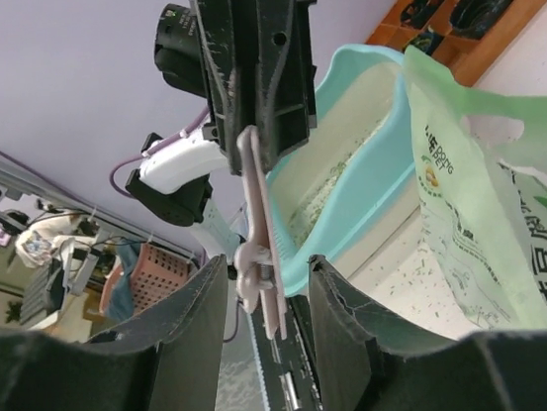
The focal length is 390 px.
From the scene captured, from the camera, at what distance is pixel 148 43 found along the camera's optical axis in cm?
87.0

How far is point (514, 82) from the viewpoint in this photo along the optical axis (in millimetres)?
614

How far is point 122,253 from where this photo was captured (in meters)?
1.19

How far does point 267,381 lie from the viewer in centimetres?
72.8

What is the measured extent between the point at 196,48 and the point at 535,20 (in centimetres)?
61.4

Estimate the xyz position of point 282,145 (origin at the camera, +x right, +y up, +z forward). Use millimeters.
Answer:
(5, 36, 235)

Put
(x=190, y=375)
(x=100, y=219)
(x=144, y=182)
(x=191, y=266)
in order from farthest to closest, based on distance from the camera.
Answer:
(x=191, y=266) > (x=100, y=219) > (x=144, y=182) > (x=190, y=375)

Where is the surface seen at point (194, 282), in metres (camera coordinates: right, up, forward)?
(-0.023, -0.022, 0.112)

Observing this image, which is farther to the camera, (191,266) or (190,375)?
(191,266)

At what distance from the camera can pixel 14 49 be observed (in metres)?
0.82

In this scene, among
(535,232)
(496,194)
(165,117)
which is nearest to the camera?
(496,194)

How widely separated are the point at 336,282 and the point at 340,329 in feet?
0.10

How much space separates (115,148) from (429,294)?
0.81m

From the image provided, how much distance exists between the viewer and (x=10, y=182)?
0.94 m

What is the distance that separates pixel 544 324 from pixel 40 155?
41.43 inches

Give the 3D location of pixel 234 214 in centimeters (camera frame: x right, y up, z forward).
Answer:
(-11.7, -2.8, 117.8)

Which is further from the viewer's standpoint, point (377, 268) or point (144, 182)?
point (377, 268)

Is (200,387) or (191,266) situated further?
(191,266)

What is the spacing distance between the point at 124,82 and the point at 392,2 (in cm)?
66.0

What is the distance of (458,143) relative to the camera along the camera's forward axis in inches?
12.73

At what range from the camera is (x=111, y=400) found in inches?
1.87

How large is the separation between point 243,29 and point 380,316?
192 millimetres

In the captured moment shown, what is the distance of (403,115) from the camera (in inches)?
21.35
